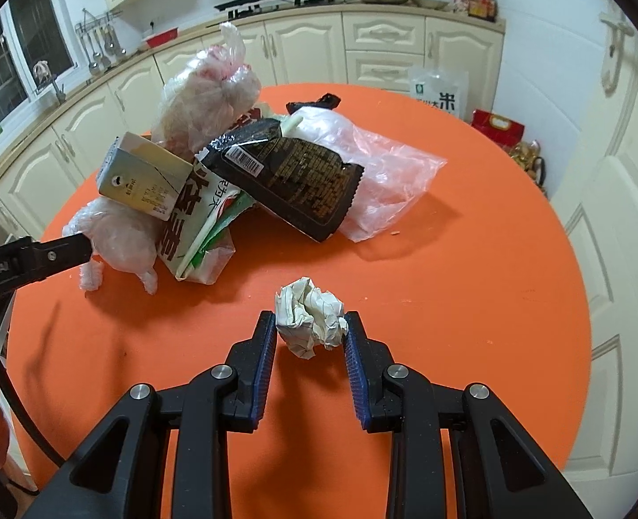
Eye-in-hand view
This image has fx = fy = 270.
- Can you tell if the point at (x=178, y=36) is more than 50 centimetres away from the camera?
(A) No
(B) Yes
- (B)
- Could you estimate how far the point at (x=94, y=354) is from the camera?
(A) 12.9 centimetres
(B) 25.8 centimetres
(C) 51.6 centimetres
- (A)
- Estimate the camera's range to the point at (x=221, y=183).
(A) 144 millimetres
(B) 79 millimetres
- (A)
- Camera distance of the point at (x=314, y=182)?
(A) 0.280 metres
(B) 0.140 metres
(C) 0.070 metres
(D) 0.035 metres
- (B)
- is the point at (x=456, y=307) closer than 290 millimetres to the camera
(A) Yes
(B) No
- (A)
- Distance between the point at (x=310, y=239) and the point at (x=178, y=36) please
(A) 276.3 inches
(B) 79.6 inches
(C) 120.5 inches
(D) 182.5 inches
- (B)
